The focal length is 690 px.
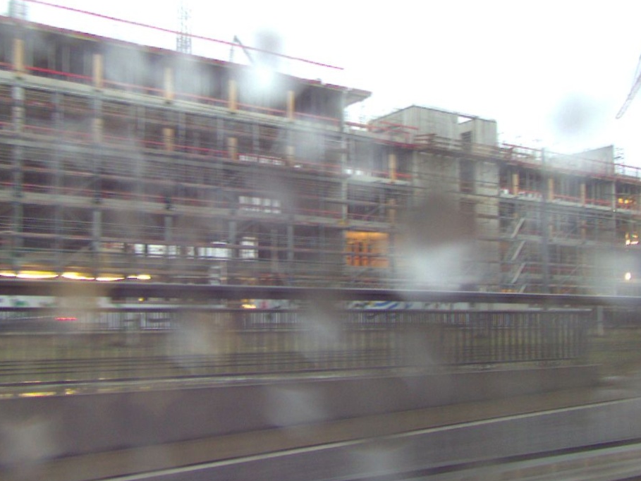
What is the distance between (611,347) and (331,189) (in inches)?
2199

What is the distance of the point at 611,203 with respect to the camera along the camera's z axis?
274 feet

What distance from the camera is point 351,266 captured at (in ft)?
194

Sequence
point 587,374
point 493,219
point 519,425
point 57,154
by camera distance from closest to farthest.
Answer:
1. point 519,425
2. point 587,374
3. point 57,154
4. point 493,219

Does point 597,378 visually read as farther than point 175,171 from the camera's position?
No

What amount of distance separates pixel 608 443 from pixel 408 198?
6047 cm

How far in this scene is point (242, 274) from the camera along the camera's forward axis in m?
62.8

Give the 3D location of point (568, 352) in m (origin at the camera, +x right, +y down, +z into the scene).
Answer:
(1.42, 0.64, 4.31)

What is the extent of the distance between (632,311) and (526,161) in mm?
72806

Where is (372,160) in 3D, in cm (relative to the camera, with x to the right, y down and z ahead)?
(470, -725, 6867)

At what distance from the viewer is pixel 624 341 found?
15.6 feet

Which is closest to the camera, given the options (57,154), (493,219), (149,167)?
(57,154)

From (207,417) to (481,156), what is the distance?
6440 centimetres

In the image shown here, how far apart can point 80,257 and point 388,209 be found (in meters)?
28.4

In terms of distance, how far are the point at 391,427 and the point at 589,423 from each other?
5.15 meters

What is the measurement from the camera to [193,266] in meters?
48.4

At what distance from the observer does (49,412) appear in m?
7.64

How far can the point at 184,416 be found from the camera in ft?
28.6

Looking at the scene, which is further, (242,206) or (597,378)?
(242,206)

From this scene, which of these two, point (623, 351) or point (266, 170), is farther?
point (266, 170)

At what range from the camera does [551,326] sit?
4.31 meters

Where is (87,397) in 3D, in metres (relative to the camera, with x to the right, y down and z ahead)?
(-2.79, 1.80, 7.95)

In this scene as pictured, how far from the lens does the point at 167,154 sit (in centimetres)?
4969
